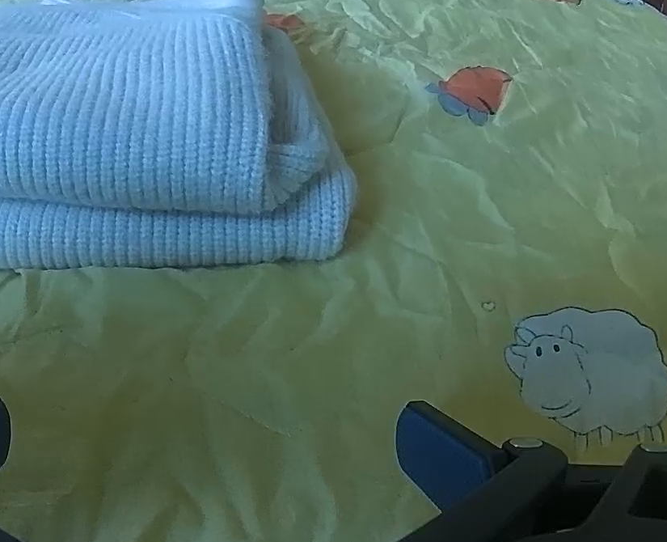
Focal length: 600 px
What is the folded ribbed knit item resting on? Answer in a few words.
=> A wrinkled yellow-green printed cloth
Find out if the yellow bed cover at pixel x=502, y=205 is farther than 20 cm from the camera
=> yes
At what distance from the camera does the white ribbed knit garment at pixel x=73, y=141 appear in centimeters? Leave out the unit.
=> 18.4
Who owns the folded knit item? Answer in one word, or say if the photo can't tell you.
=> Unknown
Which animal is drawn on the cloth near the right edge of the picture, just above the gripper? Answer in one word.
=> Sheep
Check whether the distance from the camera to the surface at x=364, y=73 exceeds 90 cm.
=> no
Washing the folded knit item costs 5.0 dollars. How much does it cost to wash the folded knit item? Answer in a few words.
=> 5.0 dollars
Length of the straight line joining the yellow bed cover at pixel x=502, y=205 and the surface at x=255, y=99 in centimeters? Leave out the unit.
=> 13.2
